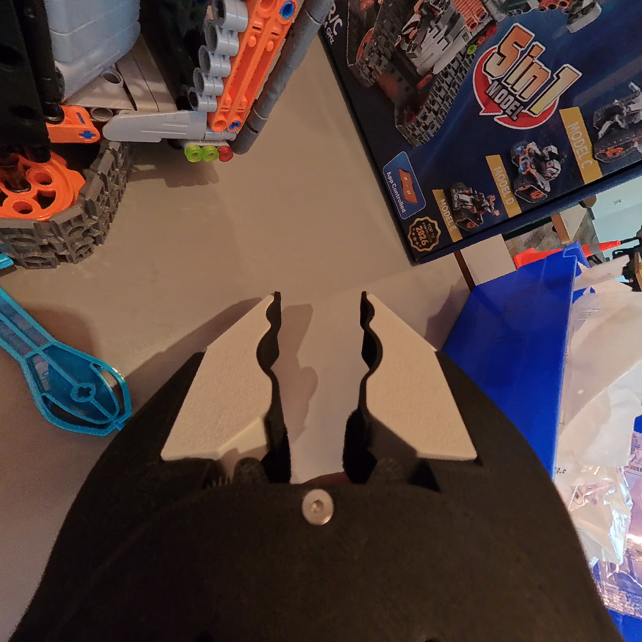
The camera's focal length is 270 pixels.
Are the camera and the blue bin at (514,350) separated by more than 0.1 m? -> yes
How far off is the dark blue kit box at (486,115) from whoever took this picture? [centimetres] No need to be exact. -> 19 cm
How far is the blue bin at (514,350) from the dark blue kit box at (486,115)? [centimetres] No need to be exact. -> 17 cm
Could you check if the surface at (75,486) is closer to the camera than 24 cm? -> yes
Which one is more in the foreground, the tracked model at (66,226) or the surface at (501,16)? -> the tracked model at (66,226)
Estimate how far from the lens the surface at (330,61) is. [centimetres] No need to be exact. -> 26 cm
